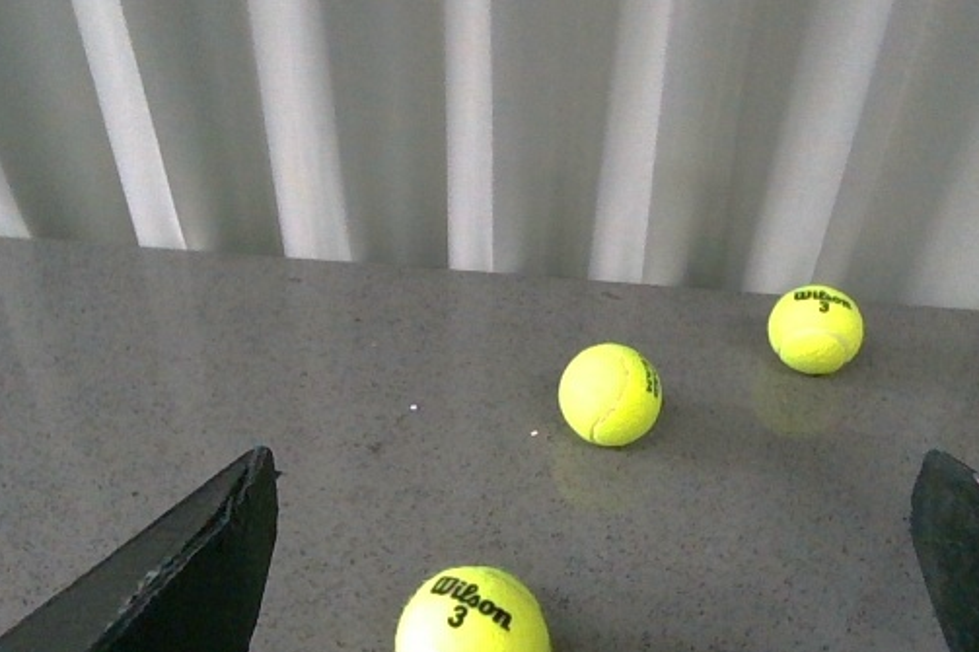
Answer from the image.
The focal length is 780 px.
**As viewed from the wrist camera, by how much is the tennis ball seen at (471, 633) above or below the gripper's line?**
You need 0.208 meters down.

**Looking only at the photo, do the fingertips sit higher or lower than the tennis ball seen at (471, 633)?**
In the photo, the fingertips appear higher than the tennis ball seen at (471, 633).

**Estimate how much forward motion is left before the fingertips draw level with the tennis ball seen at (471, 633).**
0.138 meters in the pointing direction.

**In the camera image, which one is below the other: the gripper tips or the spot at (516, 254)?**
The gripper tips appear below the spot at (516, 254) in the camera image.

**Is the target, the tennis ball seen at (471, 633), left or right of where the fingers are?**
Left, as far as I can tell.

